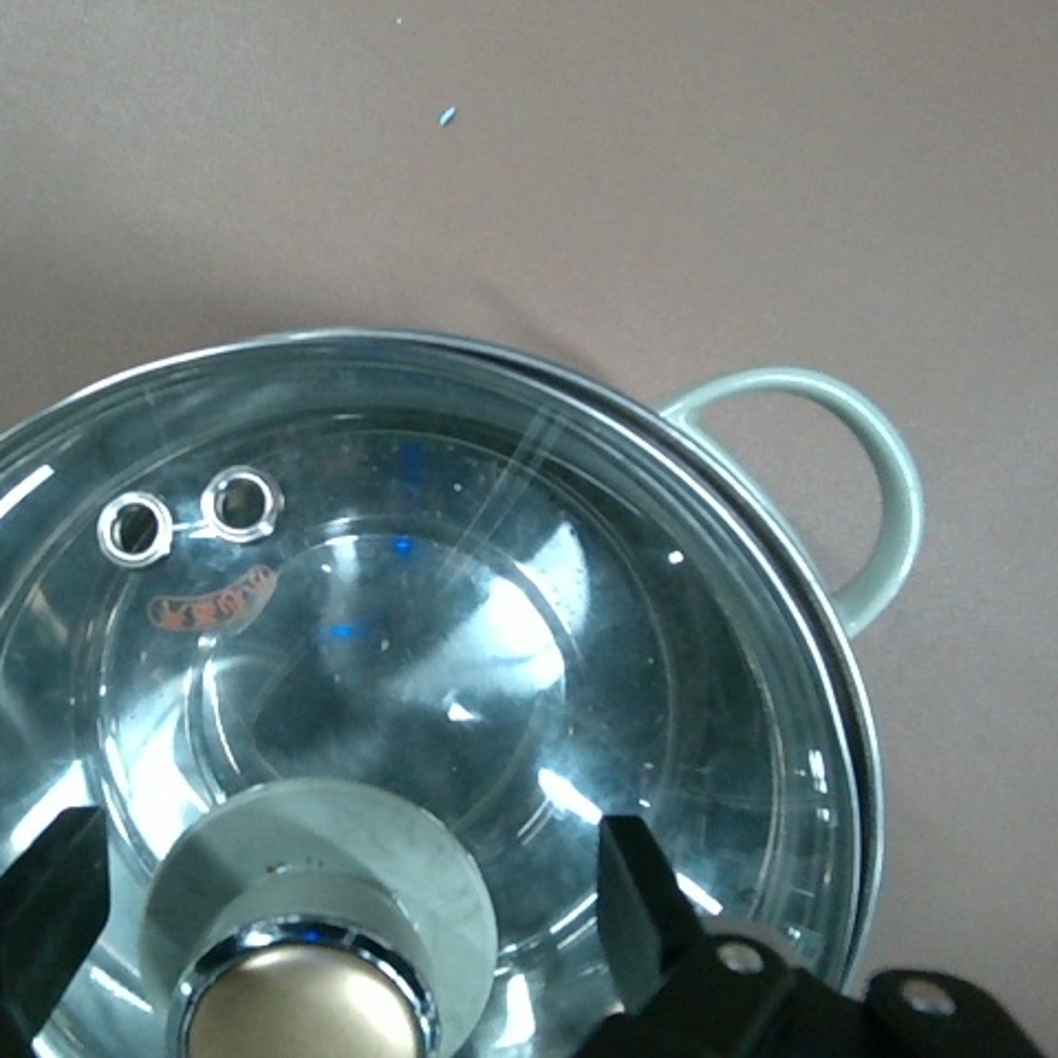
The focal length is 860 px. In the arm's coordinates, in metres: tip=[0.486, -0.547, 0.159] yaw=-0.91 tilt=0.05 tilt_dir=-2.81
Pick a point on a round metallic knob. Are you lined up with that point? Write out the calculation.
Round metallic knob: pixel (300, 1001)
Where the gripper would land: (354, 861)
Offset right in the image ≈ -0.006 m
Offset up in the image ≈ -0.004 m
Image right, in the arm's axes = (cos(yaw), sin(yaw)) = (cos(-0.91), sin(-0.91)) = (0.614, -0.790)
Image up, in the arm's axes = (-sin(yaw), cos(yaw)) = (0.790, 0.614)
Move = offset right × image right + offset up × image up = -0.006 × (0.614, -0.790) + (-0.004) × (0.790, 0.614) = (-0.007, 0.002) m
Goal = tip + move = (0.486, -0.547) + (-0.007, 0.002) = (0.479, -0.545) m
Distance to move = √((-0.007)² + 0.002²) = 0.007 m
Lined up (within 0.02 m)? 0.007 < 0.02, so yes
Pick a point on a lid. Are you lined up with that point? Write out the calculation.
Lid: pixel (320, 505)
Where the gripper would land: (354, 861)
Offset right in the image ≈ -0.014 m
Offset up in the image ≈ 0.062 m
Image right, in the arm's axes = (cos(yaw), sin(yaw)) = (cos(-0.91), sin(-0.91)) = (0.614, -0.790)
Image up, in the arm's axes = (-sin(yaw), cos(yaw)) = (0.790, 0.614)
Move = offset right × image right + offset up × image up = -0.014 × (0.614, -0.790) + 0.062 × (0.790, 0.614) = (0.040, 0.049) m
Goal = tip + move = (0.486, -0.547) + (0.040, 0.049) = (0.526, -0.498) m
Distance to move = √(0.040² + 0.049²) = 0.063 m
Lined up (within 0.02 m)? 0.063 ≥ 0.02, so no
